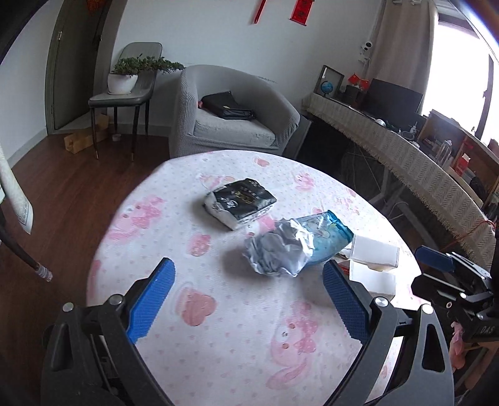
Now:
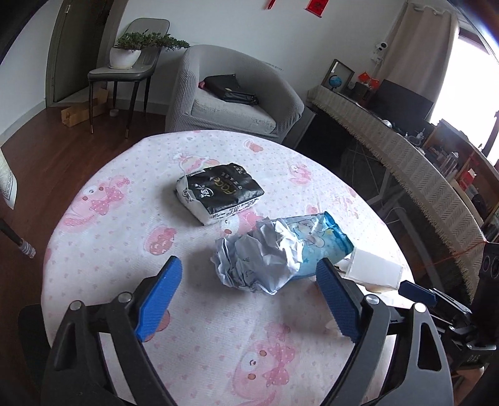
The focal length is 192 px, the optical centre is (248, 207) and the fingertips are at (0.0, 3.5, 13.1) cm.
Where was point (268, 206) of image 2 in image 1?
[281, 211]
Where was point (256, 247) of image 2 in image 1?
[277, 240]
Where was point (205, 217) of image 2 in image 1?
[233, 223]
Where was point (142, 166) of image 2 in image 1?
[170, 187]
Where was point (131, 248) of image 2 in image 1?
[175, 253]
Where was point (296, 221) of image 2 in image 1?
[305, 220]
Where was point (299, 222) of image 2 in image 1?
[307, 220]
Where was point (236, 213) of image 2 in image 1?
[256, 219]
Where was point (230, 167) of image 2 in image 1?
[246, 181]
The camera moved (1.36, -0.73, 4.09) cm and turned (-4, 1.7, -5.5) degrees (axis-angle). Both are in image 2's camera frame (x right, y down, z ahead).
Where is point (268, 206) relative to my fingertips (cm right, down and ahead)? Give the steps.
Match in image 1: (281, 211)
Lens distortion: small
Corrected for the turn = (281, 211) rotated by (4, -1.7, 5.5) degrees = (275, 200)
Parallax in x = 275 - 268 = 7 px, too small to triangulate
Depth ≈ 21.7 cm
Right of the camera = (x - centre x) × depth / focal length = (268 - 248) × 21.7 / 192 = 2.3 cm
Down from the camera = (y - centre y) × depth / focal length = (206 - 207) × 21.7 / 192 = -0.1 cm
Offset = (right, down, depth) - fingertips = (2.3, -0.1, 21.7) - (0.0, 3.5, 13.1) = (2.3, -3.6, 8.6) cm
Between the fingers? no
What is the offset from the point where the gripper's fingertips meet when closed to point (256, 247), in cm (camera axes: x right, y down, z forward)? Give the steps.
Match in image 1: (277, 240)
Lens distortion: small
Corrected for the turn = (277, 240) rotated by (4, -1.7, 5.5) degrees = (268, 229)
Parallax in y = 229 - 247 = -18 px
Pixels from centre = 229 - 207 = 22 px
Depth = (focal length × move down - pixels from centre × move ahead) / parallax = (192 × (-0.73) - 22 × 4.09) / (-18) = (-140.16 - 89.98) / (-18) = -230.14 / (-18) = 12.8 cm
Right of the camera = (x - centre x) × depth / focal length = (256 - 248) × 12.8 / 192 = 0.5 cm
Down from the camera = (y - centre y) × depth / focal length = (247 - 207) × 12.8 / 192 = 2.7 cm
Offset = (right, down, depth) - fingertips = (0.5, 2.7, 12.8) - (0.0, 3.5, 13.1) = (0.5, -0.8, -0.3) cm
Between the fingers? yes
